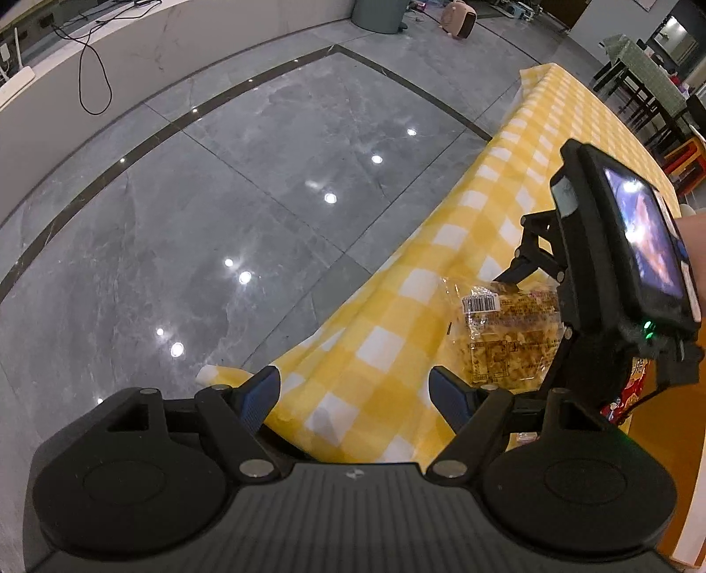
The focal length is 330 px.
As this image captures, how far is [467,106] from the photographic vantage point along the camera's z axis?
3.686ft

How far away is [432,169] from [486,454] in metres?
0.96

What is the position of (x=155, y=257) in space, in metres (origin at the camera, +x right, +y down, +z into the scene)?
(-0.438, -0.080, 0.625)

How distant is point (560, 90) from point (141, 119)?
1.19 metres

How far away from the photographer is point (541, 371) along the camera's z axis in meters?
0.23

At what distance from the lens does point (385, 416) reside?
22.0 cm

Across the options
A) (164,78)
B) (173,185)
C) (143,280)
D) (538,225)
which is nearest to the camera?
(538,225)

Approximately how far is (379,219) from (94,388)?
765 millimetres

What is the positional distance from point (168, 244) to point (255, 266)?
0.697 ft

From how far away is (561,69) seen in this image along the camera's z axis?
68.4 centimetres

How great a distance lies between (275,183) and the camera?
0.76m

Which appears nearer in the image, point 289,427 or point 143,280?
point 289,427

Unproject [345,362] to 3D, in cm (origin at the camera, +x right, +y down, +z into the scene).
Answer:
(-0.6, 5.0, 23.2)

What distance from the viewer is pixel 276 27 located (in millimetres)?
993

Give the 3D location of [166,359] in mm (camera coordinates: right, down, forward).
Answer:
(-369, 129, 561)

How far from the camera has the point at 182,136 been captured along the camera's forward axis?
0.76 metres

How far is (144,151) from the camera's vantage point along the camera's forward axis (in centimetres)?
71.5

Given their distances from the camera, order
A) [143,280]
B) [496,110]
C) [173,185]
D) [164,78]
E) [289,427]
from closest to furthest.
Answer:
1. [289,427]
2. [143,280]
3. [173,185]
4. [164,78]
5. [496,110]

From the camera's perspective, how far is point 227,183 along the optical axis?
733 millimetres

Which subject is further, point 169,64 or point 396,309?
point 169,64

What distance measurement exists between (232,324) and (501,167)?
54.4 cm

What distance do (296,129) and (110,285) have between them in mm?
645

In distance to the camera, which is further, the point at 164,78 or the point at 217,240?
the point at 164,78
